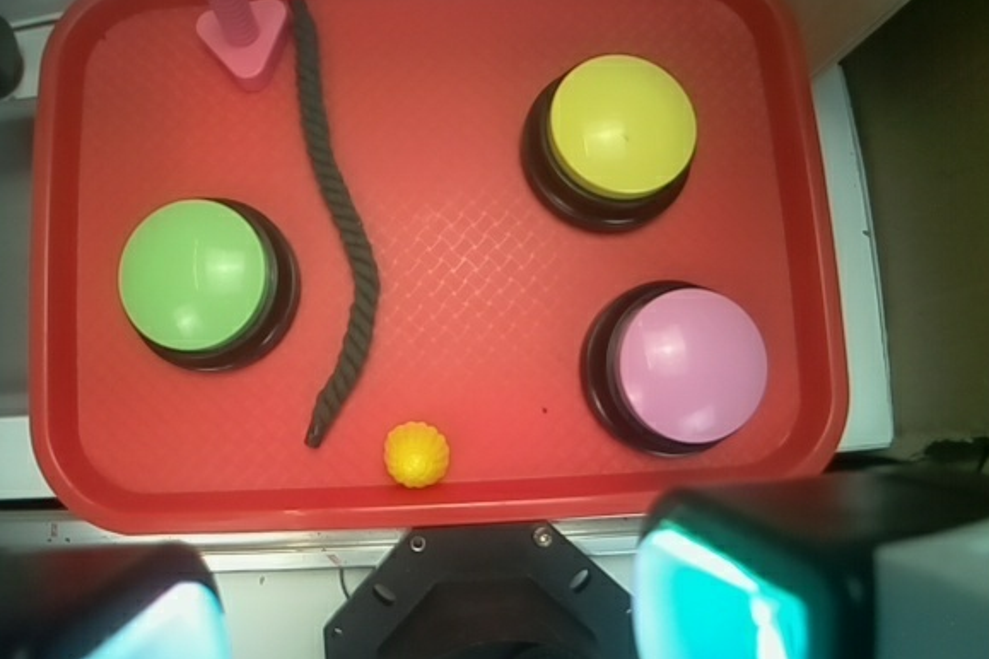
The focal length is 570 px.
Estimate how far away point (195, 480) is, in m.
0.282
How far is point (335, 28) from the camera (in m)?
0.298
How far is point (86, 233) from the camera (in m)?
0.289
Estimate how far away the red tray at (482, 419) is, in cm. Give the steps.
Real size ≈ 41.1 cm
Opposite edges: (34, 250), (830, 230)
Apparent size = √((830 - 34)² + (250 - 230)²) = 796 px
Distance = focal length × real size / apparent size = 570 × 41.1 / 796 = 29.4 cm
